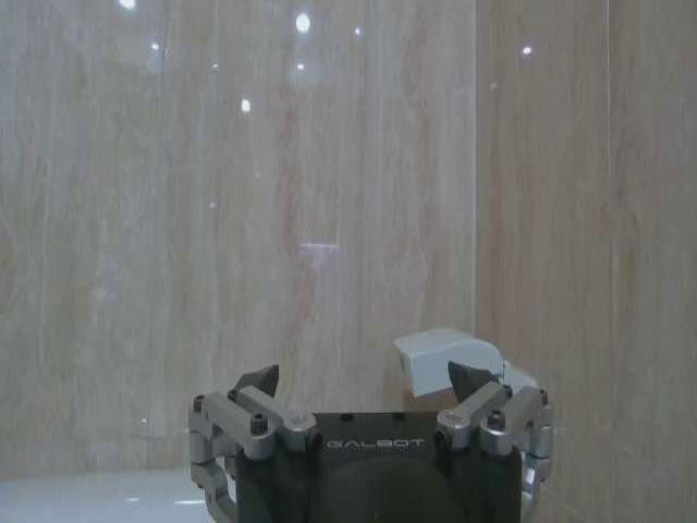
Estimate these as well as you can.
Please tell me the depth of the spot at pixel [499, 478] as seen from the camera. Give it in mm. About 113 mm from the camera.
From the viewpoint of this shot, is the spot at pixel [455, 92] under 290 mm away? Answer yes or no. no
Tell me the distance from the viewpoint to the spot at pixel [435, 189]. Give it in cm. I'd say 48.6 cm.
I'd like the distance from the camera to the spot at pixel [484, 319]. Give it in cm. Roughly 49.4 cm from the viewpoint.
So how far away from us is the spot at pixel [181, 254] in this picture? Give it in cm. The camera is 43.6 cm from the spot at pixel [181, 254].
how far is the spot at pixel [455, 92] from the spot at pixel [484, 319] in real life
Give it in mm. Looks like 247 mm.
